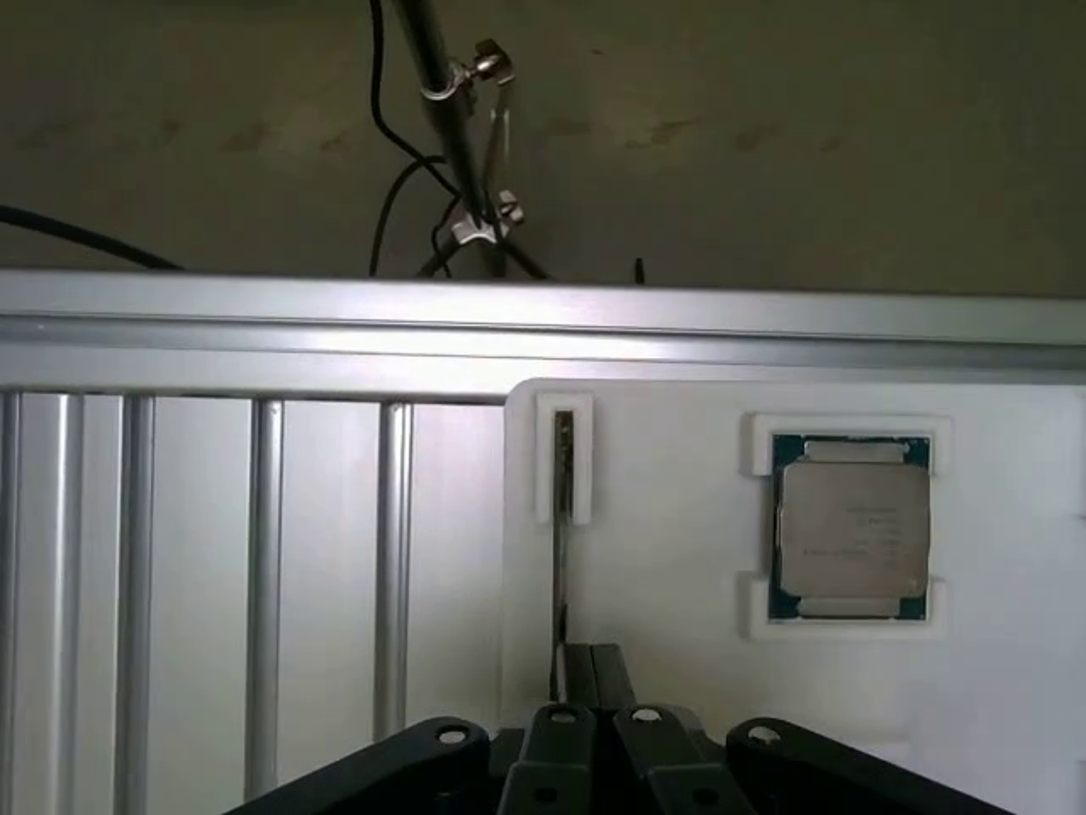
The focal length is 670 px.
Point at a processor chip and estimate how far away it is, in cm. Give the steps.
Location: (854, 496)
Edges: (848, 616), (851, 438)
Span in the image = √((851 − 848)² + (616 − 438)²) = 178 px
Real span ≈ 5.0 cm
Depth = focal length × real span ÷ span in the image = 670 × 5.0 ÷ 178 = 18.8 cm
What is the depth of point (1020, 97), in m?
1.099
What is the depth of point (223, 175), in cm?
104.5
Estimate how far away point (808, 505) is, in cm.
18.6
